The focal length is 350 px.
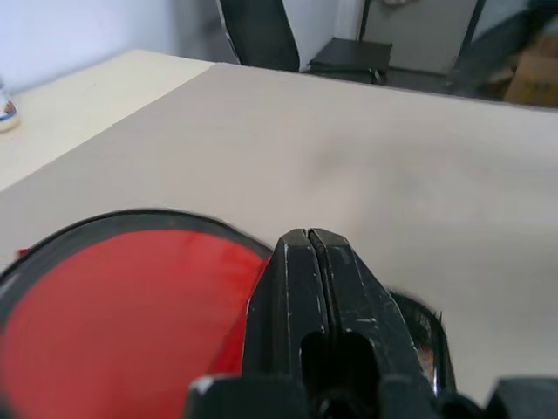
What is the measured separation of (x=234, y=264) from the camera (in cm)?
24.2

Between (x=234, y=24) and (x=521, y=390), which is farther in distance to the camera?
(x=234, y=24)

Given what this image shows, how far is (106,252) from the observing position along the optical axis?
9.48 inches

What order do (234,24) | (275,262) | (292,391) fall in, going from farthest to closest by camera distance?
(234,24)
(275,262)
(292,391)

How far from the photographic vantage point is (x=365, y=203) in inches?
14.17

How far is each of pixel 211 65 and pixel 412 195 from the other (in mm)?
558

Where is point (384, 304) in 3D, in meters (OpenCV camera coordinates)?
(0.020, 0.018, 0.066)

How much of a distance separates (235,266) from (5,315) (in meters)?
0.138

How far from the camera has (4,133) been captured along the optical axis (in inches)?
18.56

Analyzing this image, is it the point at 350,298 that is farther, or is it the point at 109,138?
the point at 109,138

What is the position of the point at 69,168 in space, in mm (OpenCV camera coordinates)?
(-250, -50, 406)

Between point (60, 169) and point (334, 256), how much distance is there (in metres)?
0.431

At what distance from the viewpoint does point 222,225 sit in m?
0.268

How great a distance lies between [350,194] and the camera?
1.223ft

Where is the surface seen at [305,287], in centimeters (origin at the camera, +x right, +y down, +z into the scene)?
(0.5, 1.5, 6.6)

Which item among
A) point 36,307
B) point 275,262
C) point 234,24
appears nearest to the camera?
point 275,262

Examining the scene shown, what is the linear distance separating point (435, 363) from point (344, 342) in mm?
171

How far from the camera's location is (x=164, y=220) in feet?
0.876

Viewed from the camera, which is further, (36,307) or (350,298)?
(36,307)

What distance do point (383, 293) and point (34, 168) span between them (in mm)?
466

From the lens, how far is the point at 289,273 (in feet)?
0.227

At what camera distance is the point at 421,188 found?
0.383 m
